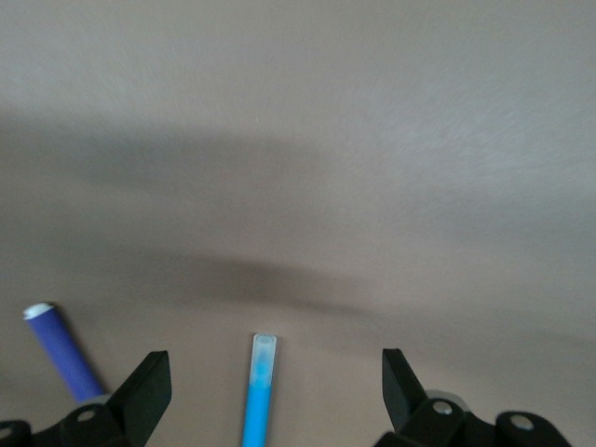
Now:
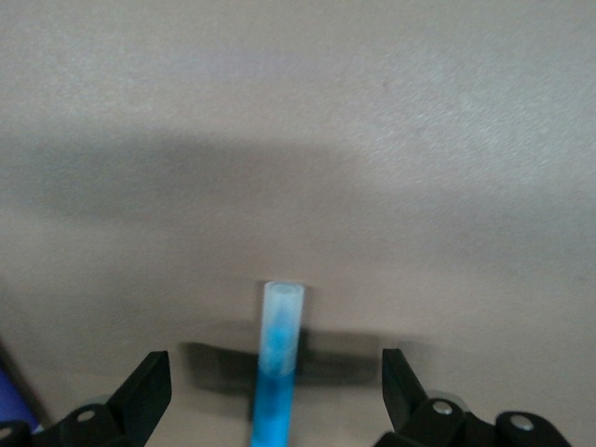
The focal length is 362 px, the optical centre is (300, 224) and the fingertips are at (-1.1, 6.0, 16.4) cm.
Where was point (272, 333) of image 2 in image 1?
[257, 364]
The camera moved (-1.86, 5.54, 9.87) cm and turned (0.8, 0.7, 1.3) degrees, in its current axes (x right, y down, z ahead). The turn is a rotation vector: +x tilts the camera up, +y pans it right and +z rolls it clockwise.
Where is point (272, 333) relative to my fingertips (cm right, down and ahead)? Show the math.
Match in image 1: (257, 364)
Lens distortion: small
Without the rotation = (257, 364) rotated by (-0.8, -0.7, -1.3) degrees = (256, 371)
Disparity in y = 371 − 333 = 38 px
Pixels from centre = 371 − 224 = 147 px
Depth = (focal length × move down − pixels from centre × move ahead) ÷ disparity = (362 × 5.54 − 147 × 9.87) ÷ 38 = (2005.48 − 1450.89) ÷ 38 = 554.59 ÷ 38 = 14.6 cm
Right of the camera = (x − centre x) × depth ÷ focal length = (272 − 300) × 14.6 ÷ 362 = -1.1 cm
Down from the camera = (y − centre y) × depth ÷ focal length = (333 − 224) × 14.6 ÷ 362 = 4.4 cm
From the fingertips = (right, down, depth) − fingertips = (-1.1, 4.4, 14.6) − (-1.1, 6.0, 16.4) = (0.0, -1.6, -1.8) cm
Would closing now pinch that exact spot? maybe
